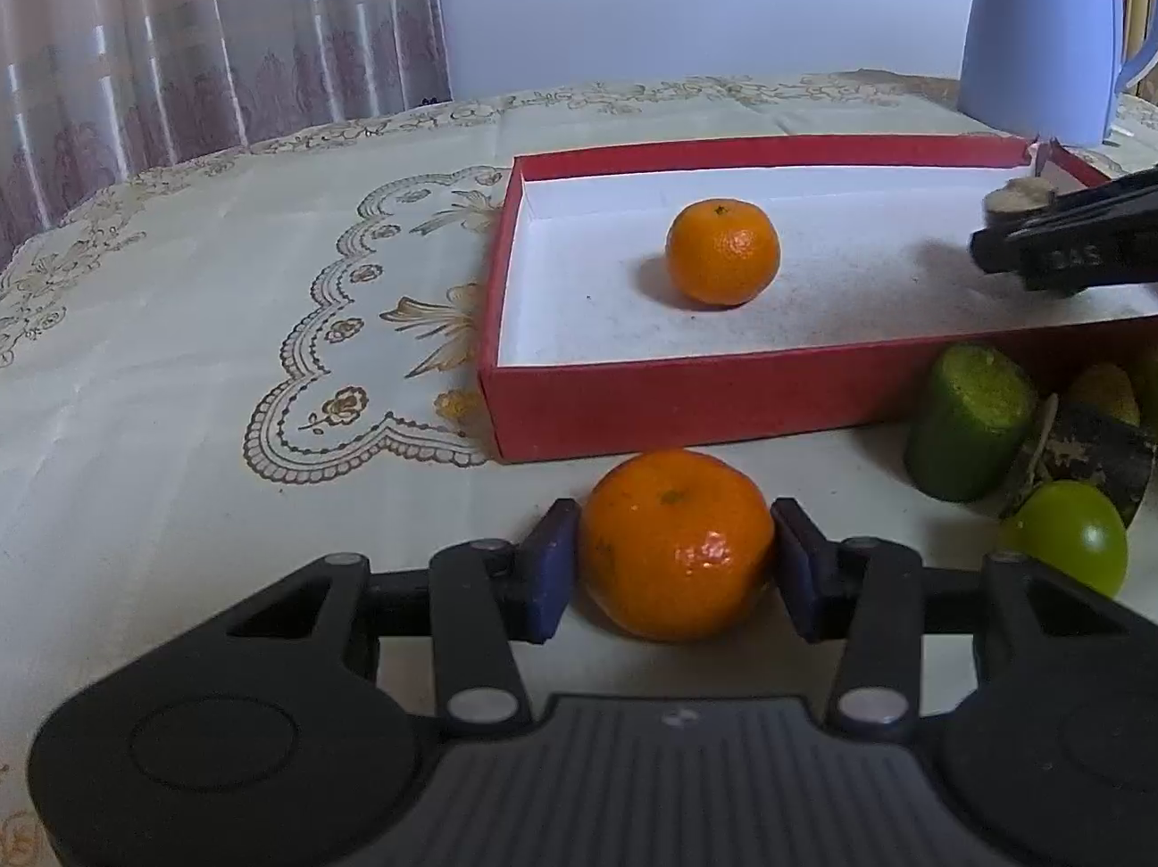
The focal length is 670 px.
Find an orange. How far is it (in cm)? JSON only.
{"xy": [676, 531], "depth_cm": 12.6}
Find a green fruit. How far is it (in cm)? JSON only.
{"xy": [1067, 527], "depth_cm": 12.9}
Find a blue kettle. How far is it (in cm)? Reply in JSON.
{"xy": [1043, 64], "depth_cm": 46.6}
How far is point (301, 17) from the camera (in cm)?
84.9
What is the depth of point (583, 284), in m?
0.272
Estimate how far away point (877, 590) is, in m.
0.088
